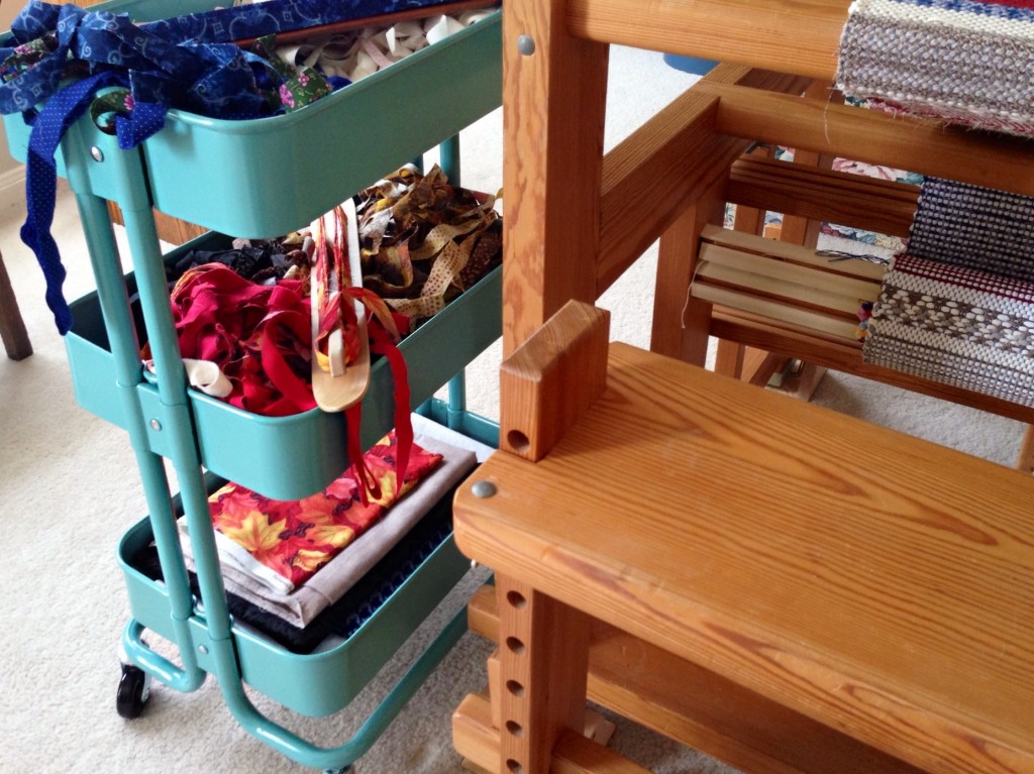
Report the point-to-point distance between the surface at x=895, y=80 and the folded fabric stack @ x=352, y=563. I need it in feet. Leave out the unit.
2.7
Quick one: depth of the beige folded fabric @ x=357, y=550 (feet)? Leave out the unit.
5.5
How far back from the lens is the black folded fabric @ x=343, y=605 (feet)? Leave out the unit.
5.5
Need depth of the folded fabric stack from the camera. I need it in feet. Leave out the unit.
5.5
Distance of the surface at x=295, y=485 from the lens (feet)? Leave out the unit.
4.8
Estimate how far from the lens the floral fabric scrap @ x=310, y=518 is. I need it in feet. Leave out the unit.
5.6
